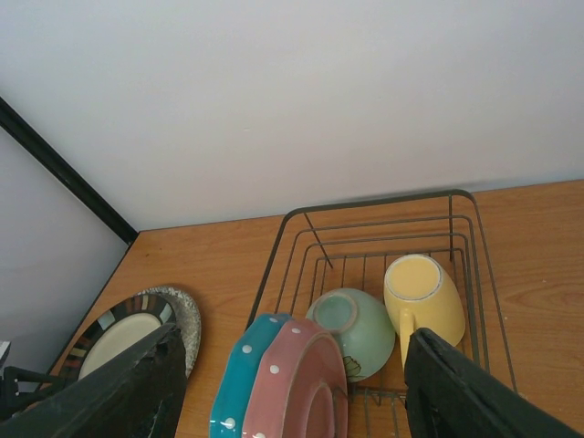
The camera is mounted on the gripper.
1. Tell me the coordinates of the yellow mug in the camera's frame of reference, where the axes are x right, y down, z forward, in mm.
(125, 74, 343)
